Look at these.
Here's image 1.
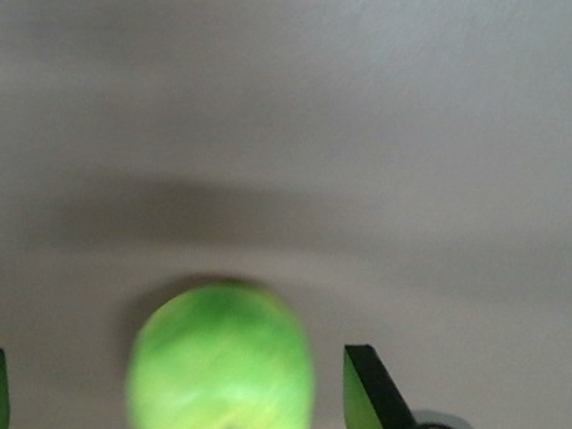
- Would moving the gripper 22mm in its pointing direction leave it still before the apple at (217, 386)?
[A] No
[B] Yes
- [B]
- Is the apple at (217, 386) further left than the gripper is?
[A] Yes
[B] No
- [B]
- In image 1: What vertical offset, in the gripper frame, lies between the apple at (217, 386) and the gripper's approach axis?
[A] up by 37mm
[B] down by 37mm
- [B]
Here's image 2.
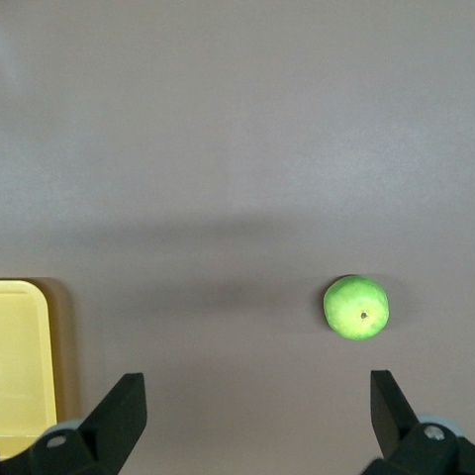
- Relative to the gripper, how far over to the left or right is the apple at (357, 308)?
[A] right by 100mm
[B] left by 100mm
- [A]
